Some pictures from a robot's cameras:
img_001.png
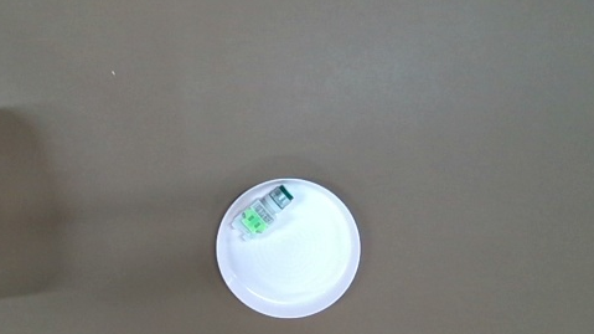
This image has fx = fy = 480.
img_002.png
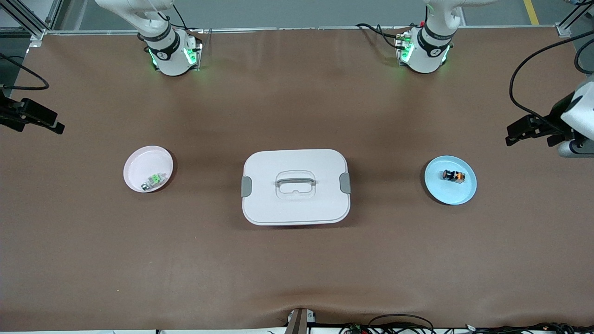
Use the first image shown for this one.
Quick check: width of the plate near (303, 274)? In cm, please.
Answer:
About 18.6 centimeters.
